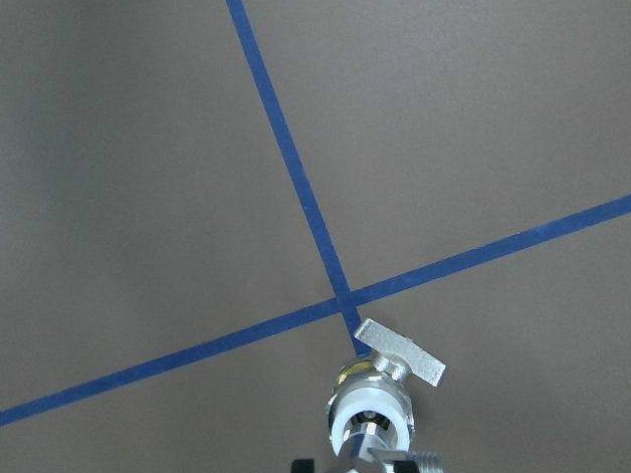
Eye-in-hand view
### distance camera the surface at (216, 224)
Measure in millimeters. Leave out the unit.
306

### The surface at (252, 115) or the pipe @ (394, 462): which one is farther away from the camera?
surface at (252, 115)

### Give the 3D distance separating the surface at (122, 35) and the pipe @ (394, 462). Measure in millimeters. Leave out the unit.
314

### Can you tell how far the surface at (160, 351) is from the camera, in millimeters? Leave out the unit.
309

